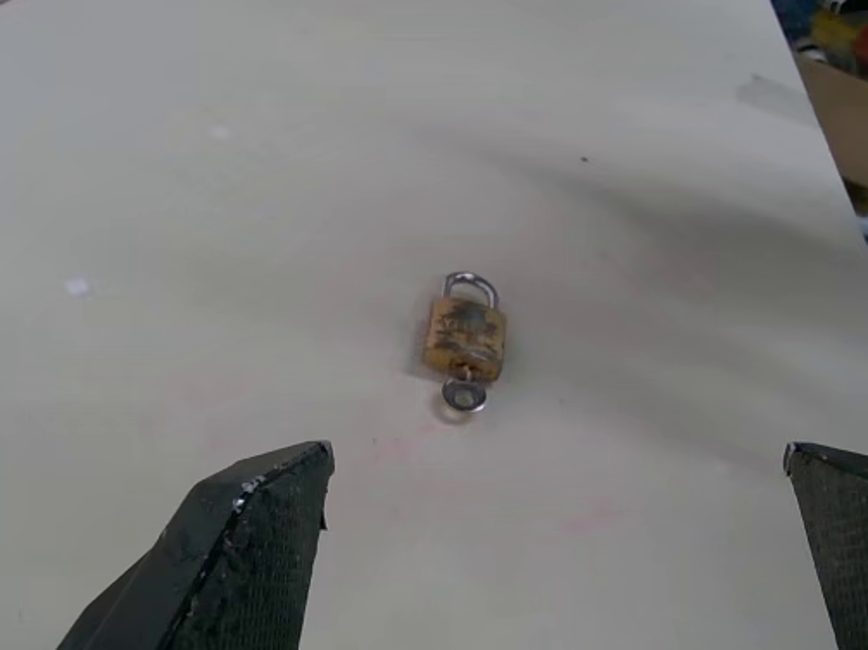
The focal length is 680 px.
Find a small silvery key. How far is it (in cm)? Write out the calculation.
Pixel: (461, 397)
Endpoints: (442, 396), (485, 396)
Size in pixels = 485 - 442 = 43 px
True size ~ 1.2 cm
Distance from the camera = focal length * true size / size in pixels = 680 * 1.2 / 43 = 19.0 cm
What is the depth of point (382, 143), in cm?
24.7
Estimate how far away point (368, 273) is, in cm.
20.0
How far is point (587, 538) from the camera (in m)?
0.162
